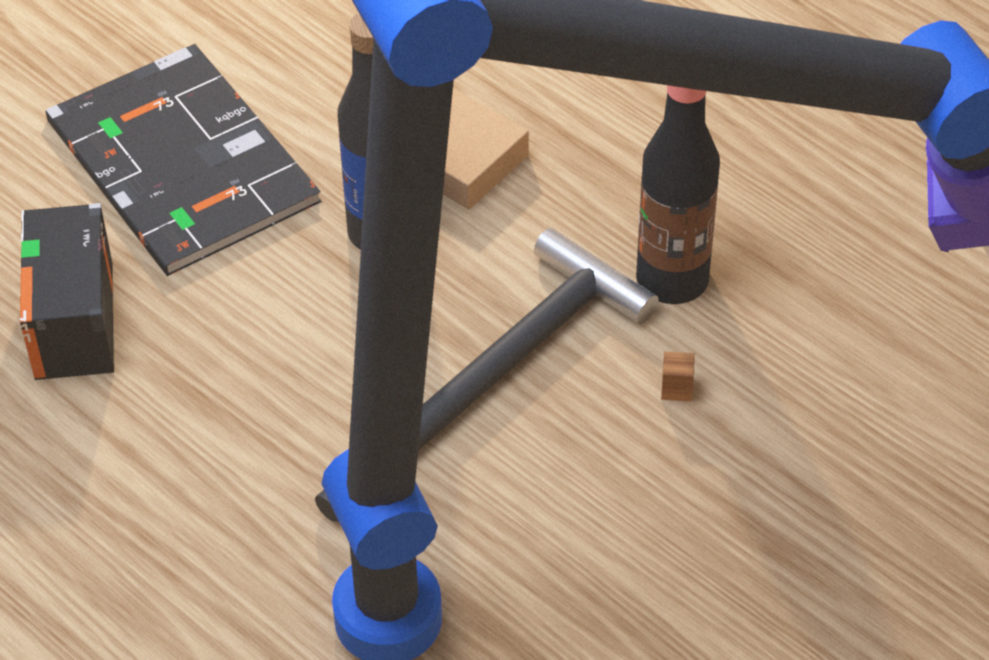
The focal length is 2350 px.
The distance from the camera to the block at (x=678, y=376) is 1.82 metres.
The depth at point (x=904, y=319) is 1.89 metres.
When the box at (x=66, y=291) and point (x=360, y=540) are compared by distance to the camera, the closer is point (x=360, y=540).
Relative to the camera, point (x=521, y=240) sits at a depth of 1.95 metres.
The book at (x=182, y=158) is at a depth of 1.99 metres.
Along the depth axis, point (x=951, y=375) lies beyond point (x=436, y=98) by 0.56 metres.
